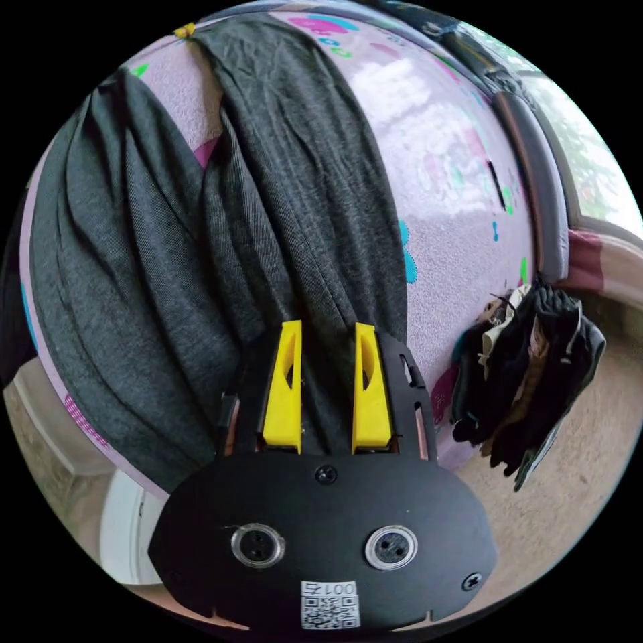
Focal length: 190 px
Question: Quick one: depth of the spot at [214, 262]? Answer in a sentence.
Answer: The spot at [214, 262] has a depth from the camera of 5.2 inches.

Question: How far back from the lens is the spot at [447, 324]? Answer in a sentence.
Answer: In this image, the depth of the spot at [447, 324] is roughly 12.0 inches.

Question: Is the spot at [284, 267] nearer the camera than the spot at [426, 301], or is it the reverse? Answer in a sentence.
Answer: Depth-wise, of the spot at [284, 267] and the spot at [426, 301], the nearer is the spot at [284, 267].

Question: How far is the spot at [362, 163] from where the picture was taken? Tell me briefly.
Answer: The spot at [362, 163] is at a depth of 6.5 inches.

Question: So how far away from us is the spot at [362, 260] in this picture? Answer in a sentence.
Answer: From the lens, the spot at [362, 260] is about 7.8 inches away.

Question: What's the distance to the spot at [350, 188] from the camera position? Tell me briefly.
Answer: The spot at [350, 188] is at a depth of 6.7 inches.

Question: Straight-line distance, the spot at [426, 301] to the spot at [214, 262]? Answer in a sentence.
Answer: The distance from the spot at [426, 301] to the spot at [214, 262] is 11.1 inches.

